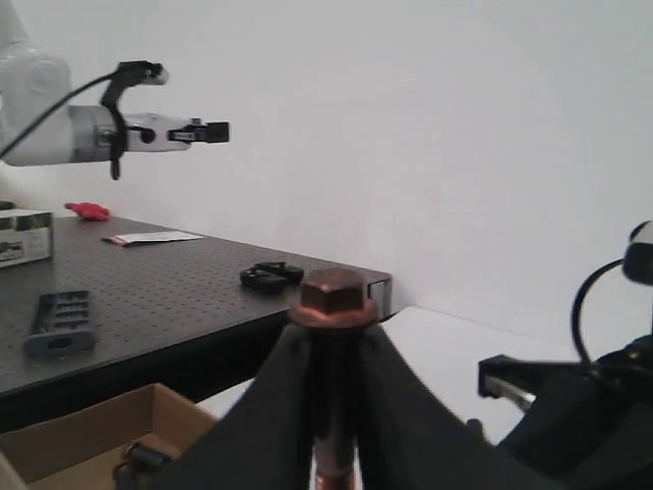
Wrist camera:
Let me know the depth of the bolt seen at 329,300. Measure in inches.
4.0 in

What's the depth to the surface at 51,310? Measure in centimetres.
65.3 cm

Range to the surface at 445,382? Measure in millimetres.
646 mm

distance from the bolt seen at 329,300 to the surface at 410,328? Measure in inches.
30.3 in

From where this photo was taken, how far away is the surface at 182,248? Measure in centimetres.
119.0 cm

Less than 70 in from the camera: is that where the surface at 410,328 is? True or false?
true

